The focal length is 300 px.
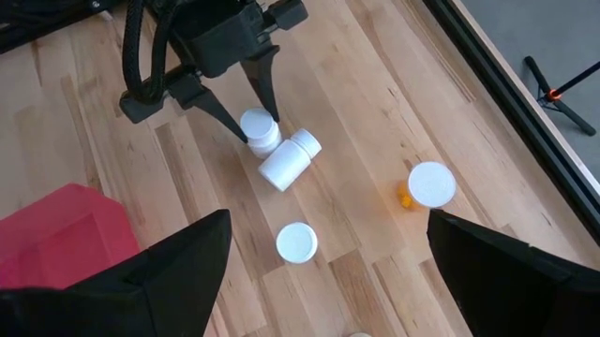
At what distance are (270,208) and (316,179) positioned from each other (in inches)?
2.56

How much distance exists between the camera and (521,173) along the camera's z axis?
13.88 inches

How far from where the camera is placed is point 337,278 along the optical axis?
0.339 metres

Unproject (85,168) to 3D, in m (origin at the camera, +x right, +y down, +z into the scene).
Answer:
(-0.287, 0.001, 0.394)

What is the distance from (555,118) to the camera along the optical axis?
48.37 inches

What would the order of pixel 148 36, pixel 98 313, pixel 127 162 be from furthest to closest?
pixel 148 36, pixel 127 162, pixel 98 313

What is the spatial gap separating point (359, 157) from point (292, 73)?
14.6 cm

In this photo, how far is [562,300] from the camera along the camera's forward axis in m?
0.058

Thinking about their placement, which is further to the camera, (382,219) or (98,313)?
(382,219)

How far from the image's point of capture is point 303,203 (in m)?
0.363

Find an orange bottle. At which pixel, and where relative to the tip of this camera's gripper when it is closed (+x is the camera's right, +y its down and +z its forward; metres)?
(427, 187), offset (0.106, 0.000, 0.183)

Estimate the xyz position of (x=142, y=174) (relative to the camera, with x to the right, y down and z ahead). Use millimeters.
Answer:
(-209, 8, 386)

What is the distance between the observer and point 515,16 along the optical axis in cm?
136.7

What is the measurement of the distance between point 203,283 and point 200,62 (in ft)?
0.598

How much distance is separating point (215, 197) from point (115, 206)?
11.6cm

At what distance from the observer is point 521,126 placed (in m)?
0.358

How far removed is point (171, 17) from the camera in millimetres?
220

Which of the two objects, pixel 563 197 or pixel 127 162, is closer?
pixel 563 197
